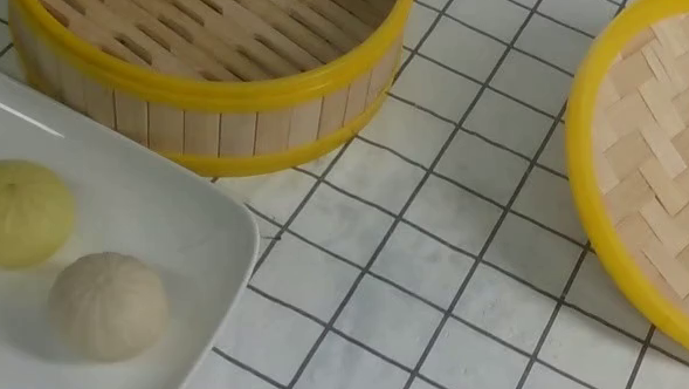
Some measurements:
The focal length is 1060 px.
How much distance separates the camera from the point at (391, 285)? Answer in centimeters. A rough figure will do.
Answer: 55 centimeters
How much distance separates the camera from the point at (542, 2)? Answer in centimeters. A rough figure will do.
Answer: 70 centimeters
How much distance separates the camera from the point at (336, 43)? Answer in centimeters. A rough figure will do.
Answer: 61 centimeters
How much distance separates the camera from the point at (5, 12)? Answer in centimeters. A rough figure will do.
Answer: 63 centimeters
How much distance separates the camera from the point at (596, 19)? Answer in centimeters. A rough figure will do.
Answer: 70 centimeters
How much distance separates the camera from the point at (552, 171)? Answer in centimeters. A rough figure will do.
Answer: 61 centimeters
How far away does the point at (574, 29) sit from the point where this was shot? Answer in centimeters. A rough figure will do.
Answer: 69 centimeters
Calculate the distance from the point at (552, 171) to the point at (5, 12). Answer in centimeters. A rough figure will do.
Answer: 33 centimeters
